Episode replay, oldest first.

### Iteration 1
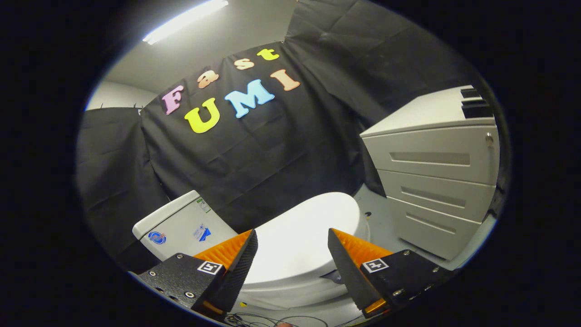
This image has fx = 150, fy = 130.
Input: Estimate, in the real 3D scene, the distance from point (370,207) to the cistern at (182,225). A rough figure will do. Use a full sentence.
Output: The 3D distance between point (370,207) and the cistern at (182,225) comes to 1164 millimetres.
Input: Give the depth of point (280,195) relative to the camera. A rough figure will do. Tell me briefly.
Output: The distance between the lens and point (280,195) is 1209 millimetres.
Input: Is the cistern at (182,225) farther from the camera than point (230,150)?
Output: no

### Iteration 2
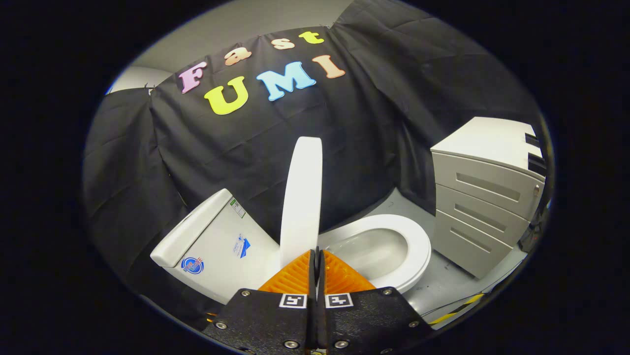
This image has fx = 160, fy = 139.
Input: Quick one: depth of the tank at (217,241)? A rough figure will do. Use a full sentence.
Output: The distance from the camera to the tank at (217,241) is 299 millimetres.
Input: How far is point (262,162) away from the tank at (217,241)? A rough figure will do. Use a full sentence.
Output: Point (262,162) and the tank at (217,241) sit about 849 millimetres from each other.
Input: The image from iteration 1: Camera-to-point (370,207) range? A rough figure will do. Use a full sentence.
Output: The estimated depth of point (370,207) from the camera is 983 millimetres.

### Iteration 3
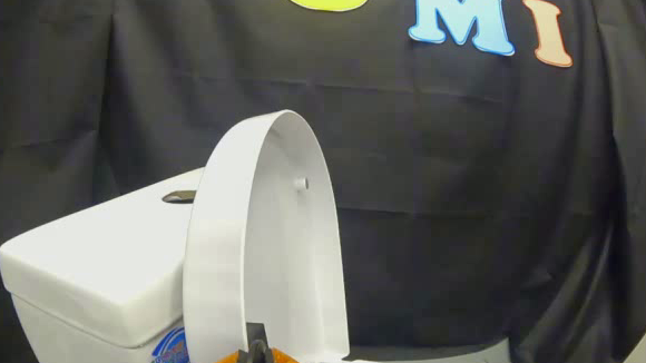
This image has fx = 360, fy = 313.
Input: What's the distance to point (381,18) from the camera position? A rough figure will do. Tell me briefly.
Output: The distance from the camera to point (381,18) is 1028 millimetres.
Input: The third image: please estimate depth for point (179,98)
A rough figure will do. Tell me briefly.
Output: Along the camera's viewing axis, point (179,98) is 1013 millimetres out.
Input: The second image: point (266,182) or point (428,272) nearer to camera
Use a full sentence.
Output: Weighing point (266,182) against point (428,272) for camera distance, the nearer is point (428,272).
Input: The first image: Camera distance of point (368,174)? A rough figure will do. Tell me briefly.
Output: The image puts point (368,174) at a depth of 1282 millimetres.
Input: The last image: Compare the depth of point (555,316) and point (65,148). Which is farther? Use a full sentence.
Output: Given point (555,316) and point (65,148), the farther one from the lens is point (555,316).
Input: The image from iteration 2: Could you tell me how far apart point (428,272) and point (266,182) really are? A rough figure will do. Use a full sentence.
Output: The segment joining point (428,272) and point (266,182) has a length of 1242 millimetres.
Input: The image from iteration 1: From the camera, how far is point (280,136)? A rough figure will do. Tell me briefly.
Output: The camera's distance to point (280,136) comes out to 1187 millimetres.
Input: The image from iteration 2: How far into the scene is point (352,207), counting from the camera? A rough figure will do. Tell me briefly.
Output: Point (352,207) sits 1339 millimetres from the camera.
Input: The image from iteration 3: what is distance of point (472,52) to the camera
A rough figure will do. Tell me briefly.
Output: Point (472,52) sits 1046 millimetres from the camera.
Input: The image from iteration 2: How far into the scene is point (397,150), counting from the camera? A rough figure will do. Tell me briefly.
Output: The range from the camera to point (397,150) is 1216 millimetres.
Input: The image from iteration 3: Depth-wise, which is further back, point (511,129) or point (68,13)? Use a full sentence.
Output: Of point (511,129) and point (68,13), the one sitting further away is point (511,129).
